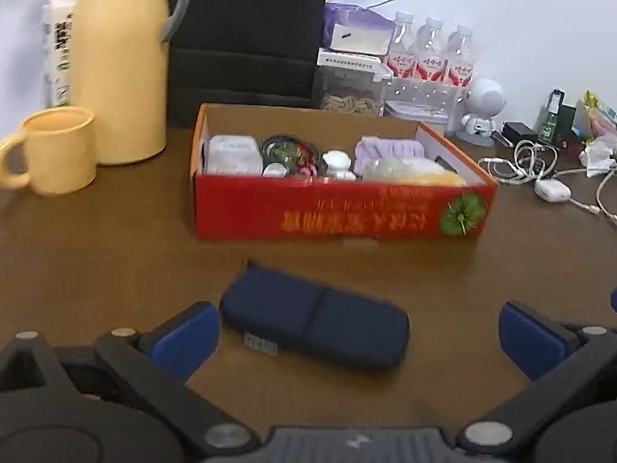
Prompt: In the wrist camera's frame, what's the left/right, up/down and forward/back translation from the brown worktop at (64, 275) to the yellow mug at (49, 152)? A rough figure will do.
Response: 82 millimetres to the left, then 115 millimetres up, then 78 millimetres forward

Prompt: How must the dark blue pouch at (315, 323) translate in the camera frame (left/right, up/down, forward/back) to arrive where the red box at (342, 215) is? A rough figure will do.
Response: 14 millimetres to the right, then 71 millimetres up, then 130 millimetres forward

